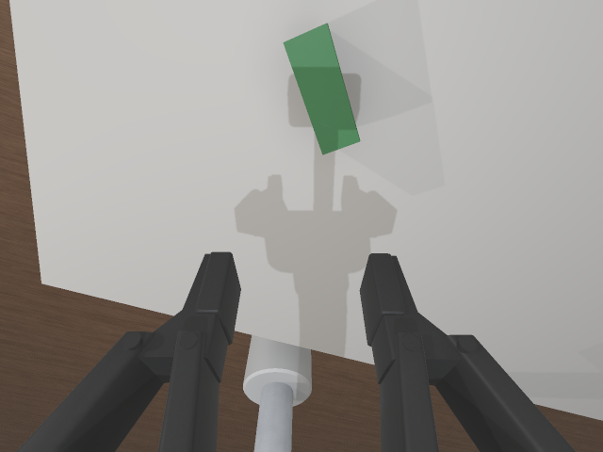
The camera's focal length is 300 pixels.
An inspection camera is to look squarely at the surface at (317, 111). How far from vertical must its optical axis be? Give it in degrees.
0 deg
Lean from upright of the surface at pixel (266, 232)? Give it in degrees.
90 deg
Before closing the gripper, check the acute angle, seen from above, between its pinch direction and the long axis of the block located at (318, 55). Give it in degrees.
69 deg
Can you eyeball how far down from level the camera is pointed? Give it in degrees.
58 deg
